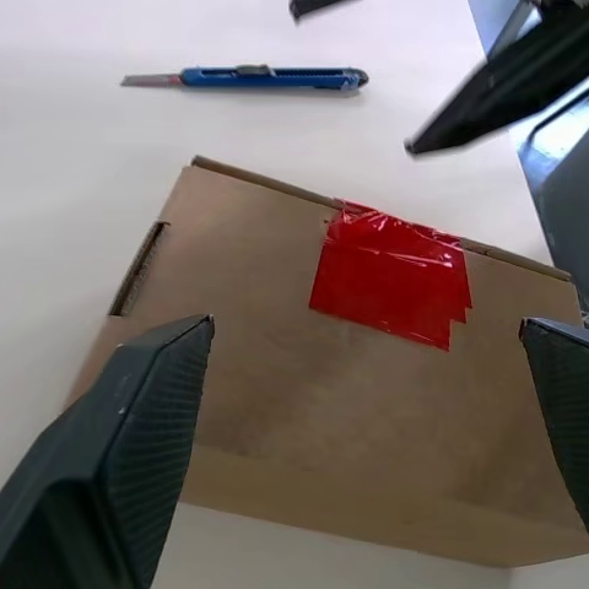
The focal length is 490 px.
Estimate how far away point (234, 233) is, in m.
0.14
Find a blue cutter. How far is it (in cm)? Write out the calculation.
Position in the image: (270, 79)
Edges: (128, 74), (368, 80)
Size in the image = √((368 - 128)² + (80 - 74)²) = 240 px
Real size ≈ 13.8 cm
Depth = focal length · real size / size in the image = 490 · 13.8 / 240 = 28.2 cm
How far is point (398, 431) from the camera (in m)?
0.12
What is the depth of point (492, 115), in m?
0.14
